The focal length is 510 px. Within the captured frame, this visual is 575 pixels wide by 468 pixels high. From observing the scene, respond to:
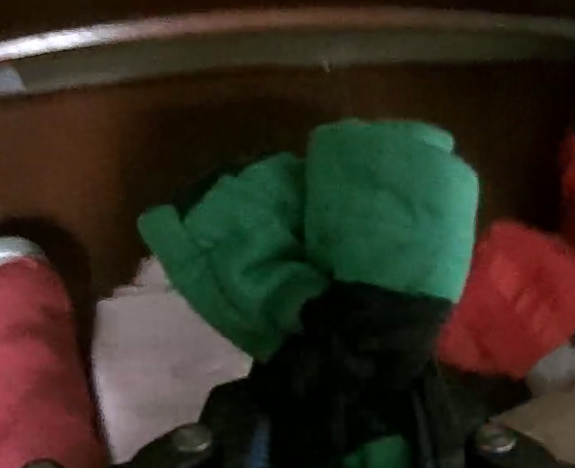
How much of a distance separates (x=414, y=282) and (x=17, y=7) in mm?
123

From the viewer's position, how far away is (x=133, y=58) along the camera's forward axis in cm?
24.4

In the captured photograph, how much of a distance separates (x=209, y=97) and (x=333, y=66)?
0.075 m

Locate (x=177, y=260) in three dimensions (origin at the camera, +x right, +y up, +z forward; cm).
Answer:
(-2.4, -0.6, 11.2)

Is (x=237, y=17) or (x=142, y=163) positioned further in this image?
(x=142, y=163)

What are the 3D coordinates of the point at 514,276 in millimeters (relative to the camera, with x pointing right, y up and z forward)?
(93, -18, 194)

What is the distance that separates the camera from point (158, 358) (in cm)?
19.2

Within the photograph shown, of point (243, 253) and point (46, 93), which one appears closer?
point (243, 253)

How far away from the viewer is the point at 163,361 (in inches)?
7.56

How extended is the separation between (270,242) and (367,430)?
0.044 metres

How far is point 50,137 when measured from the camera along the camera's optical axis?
23.4 cm

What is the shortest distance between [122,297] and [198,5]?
117 millimetres

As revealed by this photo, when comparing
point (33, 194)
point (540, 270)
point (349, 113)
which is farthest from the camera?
point (349, 113)

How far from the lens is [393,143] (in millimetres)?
106

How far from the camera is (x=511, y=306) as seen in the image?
0.629 ft

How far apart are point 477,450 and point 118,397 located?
146mm

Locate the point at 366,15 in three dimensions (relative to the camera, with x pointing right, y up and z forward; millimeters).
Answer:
(26, 74, 161)

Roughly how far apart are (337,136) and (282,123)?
15.3 centimetres

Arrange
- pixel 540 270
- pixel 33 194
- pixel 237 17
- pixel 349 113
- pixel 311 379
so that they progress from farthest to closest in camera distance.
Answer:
pixel 349 113 → pixel 33 194 → pixel 540 270 → pixel 237 17 → pixel 311 379

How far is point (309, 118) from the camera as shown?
0.865 ft

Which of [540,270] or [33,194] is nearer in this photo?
[540,270]

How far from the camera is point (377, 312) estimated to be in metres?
0.096

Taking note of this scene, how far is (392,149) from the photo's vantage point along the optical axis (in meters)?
0.106
